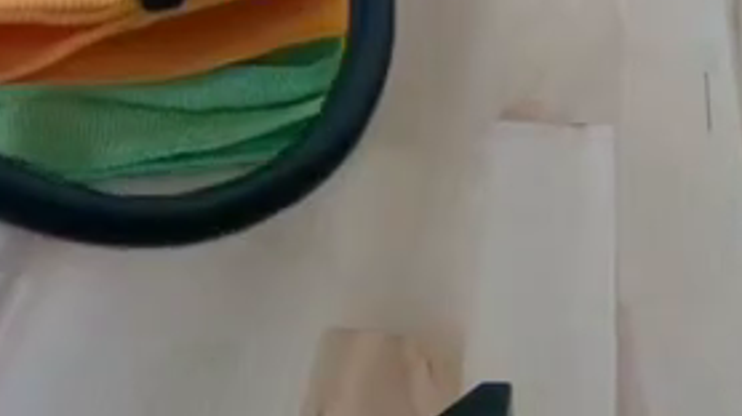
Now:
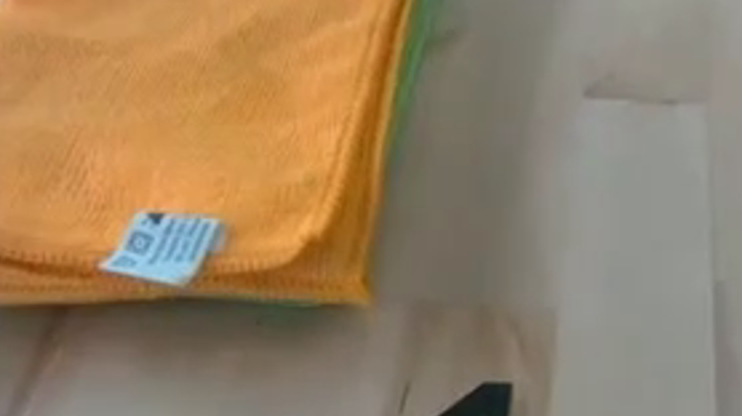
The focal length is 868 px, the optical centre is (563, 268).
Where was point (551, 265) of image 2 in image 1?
[461, 288]
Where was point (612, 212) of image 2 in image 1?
[522, 234]
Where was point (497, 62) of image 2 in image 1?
[414, 85]
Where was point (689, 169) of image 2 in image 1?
[597, 190]
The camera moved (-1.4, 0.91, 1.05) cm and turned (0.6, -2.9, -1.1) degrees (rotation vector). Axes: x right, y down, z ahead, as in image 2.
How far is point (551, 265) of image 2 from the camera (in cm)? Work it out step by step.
Same point in image 1: (461, 288)
Lens distortion: small
With the camera's turn undone = (461, 288) rotated by (-0.6, 2.9, 1.1) degrees = (505, 295)
Shift in x = 505 - 551 = -46 px
Pixels from centre = 505 - 563 = -58 px
Depth = (focal length × move right - pixels from centre × move ahead) / shift = (868 × (-1.4) - (-58) × 1.05) / (-46) = (-1215.2 - (-60.9)) / (-46) = -1154.3 / (-46) = 25.1 cm
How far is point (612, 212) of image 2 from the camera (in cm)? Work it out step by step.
Same point in image 1: (522, 234)
Lens distortion: small
With the camera's turn undone = (522, 234) rotated by (-0.6, 2.9, 1.1) degrees = (567, 243)
Shift in x = 567 - 612 = -45 px
Pixels from centre = 567 - 563 = 4 px
Depth = (focal length × move right - pixels from centre × move ahead) / shift = (868 × (-1.4) - 4 × 1.05) / (-45) = (-1215.2 - 4.2) / (-45) = -1219.4 / (-45) = 27.1 cm
